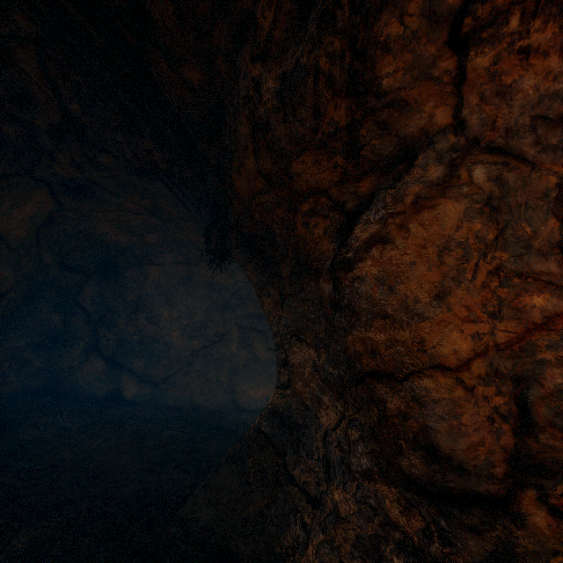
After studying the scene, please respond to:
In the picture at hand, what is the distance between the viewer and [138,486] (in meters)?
3.65

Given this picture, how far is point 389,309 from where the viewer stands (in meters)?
1.62

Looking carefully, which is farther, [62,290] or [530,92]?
[62,290]

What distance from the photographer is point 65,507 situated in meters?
3.18

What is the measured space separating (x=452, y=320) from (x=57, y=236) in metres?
7.50

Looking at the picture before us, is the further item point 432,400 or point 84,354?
point 84,354

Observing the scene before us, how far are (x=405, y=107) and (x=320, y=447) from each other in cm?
297

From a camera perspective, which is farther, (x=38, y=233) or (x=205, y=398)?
(x=205, y=398)

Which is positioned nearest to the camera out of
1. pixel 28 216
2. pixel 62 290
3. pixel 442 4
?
pixel 442 4

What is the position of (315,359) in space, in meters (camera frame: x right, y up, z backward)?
(0.40, -0.91, -3.30)

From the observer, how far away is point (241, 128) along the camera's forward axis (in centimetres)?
260

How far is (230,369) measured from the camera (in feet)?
29.2

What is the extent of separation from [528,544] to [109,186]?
6.81 m

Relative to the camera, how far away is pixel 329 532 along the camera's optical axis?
78.0 inches

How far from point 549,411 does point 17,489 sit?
5074 millimetres

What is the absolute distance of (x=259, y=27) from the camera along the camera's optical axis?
2.16 meters

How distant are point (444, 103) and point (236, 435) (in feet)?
21.5

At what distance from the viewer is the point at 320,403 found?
10.3 feet

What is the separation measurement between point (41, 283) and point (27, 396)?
2.74 m

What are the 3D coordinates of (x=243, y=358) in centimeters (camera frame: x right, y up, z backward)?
(-125, -252, -921)

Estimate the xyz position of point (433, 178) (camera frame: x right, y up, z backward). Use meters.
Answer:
(0.86, 0.59, -1.60)

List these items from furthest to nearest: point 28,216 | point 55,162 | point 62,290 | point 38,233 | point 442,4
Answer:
point 62,290 → point 38,233 → point 28,216 → point 55,162 → point 442,4

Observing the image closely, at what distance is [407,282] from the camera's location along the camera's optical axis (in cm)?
151
